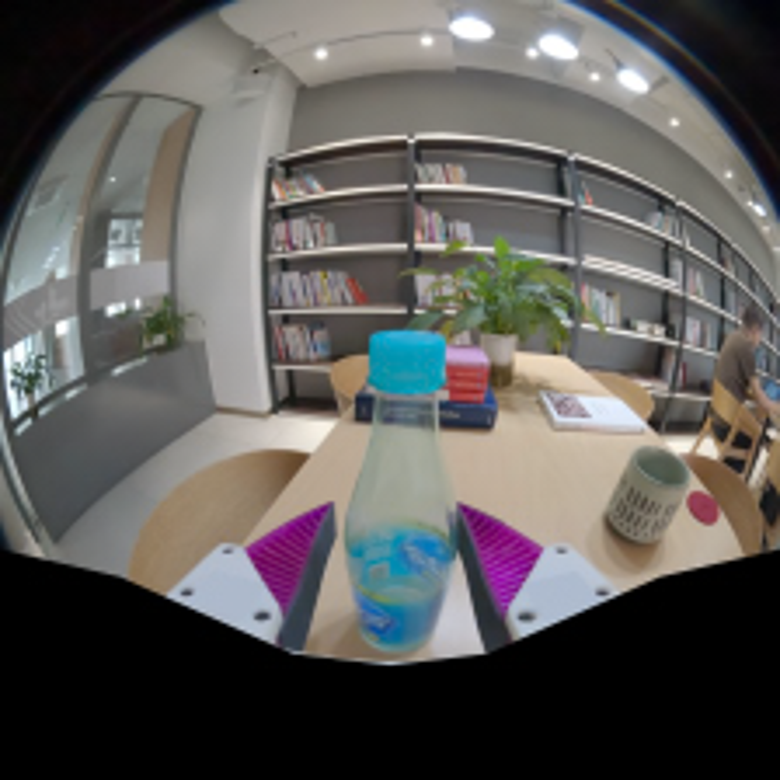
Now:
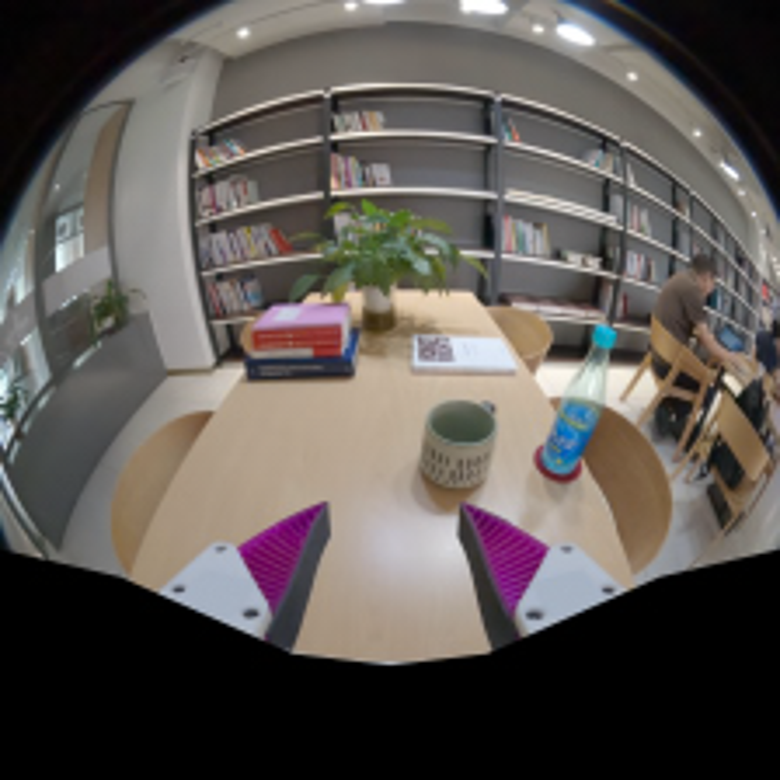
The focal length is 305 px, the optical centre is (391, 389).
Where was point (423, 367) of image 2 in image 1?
[565, 423]
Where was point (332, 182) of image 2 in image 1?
[416, 235]
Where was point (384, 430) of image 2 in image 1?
[553, 488]
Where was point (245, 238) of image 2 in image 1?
[319, 282]
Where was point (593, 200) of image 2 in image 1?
[656, 265]
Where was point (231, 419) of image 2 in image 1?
[344, 461]
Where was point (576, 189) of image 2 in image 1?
[641, 255]
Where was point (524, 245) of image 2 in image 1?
[598, 315]
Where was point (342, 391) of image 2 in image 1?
[487, 444]
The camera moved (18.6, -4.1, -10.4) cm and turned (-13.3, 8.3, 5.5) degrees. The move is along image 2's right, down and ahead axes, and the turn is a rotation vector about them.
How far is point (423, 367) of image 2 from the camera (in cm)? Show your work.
In image 1: (565, 423)
Lens distortion: too large to triangulate
Depth ≈ 65.4 cm
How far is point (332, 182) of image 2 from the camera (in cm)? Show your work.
In image 1: (416, 235)
Lens distortion: too large to triangulate
Depth ≈ 159.4 cm
